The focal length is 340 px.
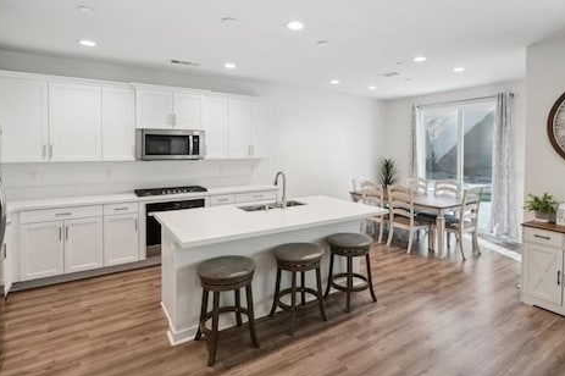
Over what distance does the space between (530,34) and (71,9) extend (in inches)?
155

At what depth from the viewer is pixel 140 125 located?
4.51 meters

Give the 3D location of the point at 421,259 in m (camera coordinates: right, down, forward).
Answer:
(1.93, 0.97, 4.52)

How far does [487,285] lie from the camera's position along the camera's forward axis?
3636 millimetres

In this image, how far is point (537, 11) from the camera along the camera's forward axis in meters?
2.32

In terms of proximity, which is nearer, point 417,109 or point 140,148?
point 140,148

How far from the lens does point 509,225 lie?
17.0 feet

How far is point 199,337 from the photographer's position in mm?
2863

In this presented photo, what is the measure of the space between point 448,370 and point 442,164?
501 cm

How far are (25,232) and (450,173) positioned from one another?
654cm

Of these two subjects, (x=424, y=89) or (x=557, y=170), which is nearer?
(x=557, y=170)

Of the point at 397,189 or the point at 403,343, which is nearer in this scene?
the point at 403,343

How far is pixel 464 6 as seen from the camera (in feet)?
7.56

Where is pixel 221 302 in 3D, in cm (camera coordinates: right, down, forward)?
(-50, 97, 307)

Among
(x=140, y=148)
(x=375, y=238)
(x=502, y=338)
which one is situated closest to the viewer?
(x=502, y=338)

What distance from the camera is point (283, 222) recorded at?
292 cm

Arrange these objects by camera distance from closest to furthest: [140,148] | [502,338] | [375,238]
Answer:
1. [502,338]
2. [140,148]
3. [375,238]

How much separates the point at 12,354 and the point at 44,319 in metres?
0.55

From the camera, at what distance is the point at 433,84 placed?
5.36 metres

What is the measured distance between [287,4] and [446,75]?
3.24m

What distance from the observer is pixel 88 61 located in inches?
173

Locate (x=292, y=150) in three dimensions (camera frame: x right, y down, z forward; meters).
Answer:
(0.21, -0.70, 6.14)

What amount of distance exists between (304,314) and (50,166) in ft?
11.5
